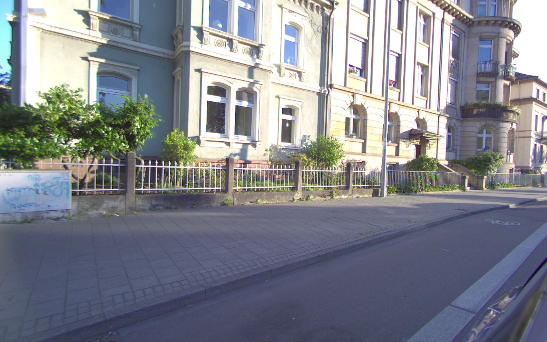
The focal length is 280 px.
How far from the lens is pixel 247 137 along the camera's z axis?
11.5 meters

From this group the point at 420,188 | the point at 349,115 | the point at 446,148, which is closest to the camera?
the point at 420,188

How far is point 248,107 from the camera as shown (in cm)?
1297

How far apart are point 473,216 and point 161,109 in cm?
1120

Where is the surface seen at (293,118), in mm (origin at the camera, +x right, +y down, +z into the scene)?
(1205, -2384, 14363)

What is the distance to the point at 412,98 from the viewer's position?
65.2ft

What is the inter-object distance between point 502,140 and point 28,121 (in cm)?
3041

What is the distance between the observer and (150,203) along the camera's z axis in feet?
23.1

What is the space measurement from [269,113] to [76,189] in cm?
880

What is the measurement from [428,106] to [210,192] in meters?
19.7

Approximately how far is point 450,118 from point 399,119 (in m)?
6.88

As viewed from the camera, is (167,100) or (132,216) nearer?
(132,216)

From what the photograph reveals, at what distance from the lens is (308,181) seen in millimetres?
10573

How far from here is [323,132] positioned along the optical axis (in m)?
15.2

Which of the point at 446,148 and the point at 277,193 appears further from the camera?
the point at 446,148

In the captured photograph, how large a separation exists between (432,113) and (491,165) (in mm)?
5203

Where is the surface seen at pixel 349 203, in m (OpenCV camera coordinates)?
(2.64, 1.15, 9.38)

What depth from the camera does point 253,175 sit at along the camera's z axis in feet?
34.5

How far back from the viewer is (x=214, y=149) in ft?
34.6

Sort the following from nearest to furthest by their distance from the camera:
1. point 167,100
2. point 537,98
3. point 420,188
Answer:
point 167,100
point 420,188
point 537,98

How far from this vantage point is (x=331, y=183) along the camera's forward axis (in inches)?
431

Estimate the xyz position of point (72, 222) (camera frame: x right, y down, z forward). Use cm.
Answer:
(-388, 103, 556)

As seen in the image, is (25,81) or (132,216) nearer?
(132,216)
